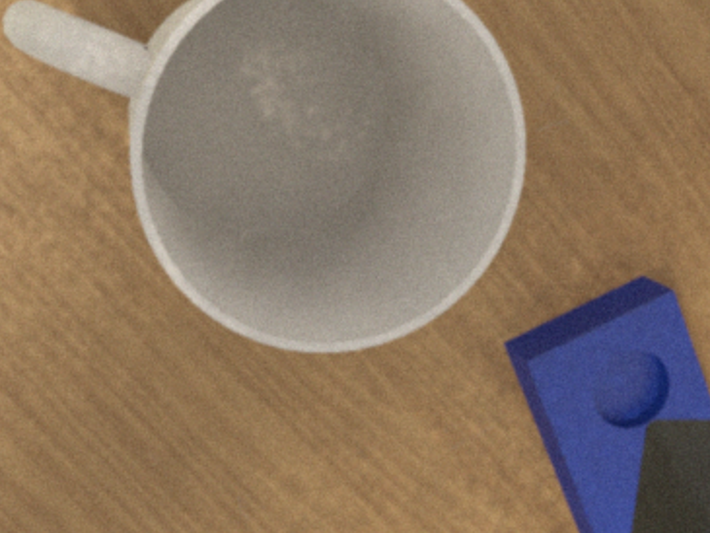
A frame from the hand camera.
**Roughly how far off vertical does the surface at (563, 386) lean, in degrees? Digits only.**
90

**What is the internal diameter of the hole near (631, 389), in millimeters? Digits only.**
24

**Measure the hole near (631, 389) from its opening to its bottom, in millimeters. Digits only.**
6

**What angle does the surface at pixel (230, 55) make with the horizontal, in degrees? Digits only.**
0

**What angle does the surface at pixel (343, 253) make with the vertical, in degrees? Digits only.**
1

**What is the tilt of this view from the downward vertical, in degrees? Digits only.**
18

